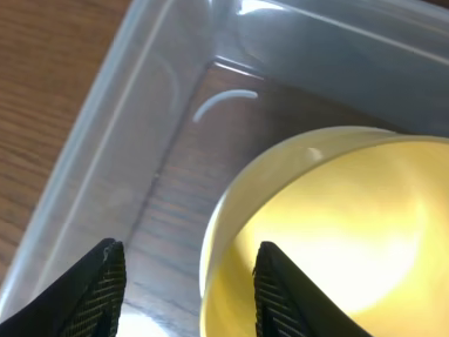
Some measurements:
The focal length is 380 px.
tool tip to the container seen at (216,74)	6 inches
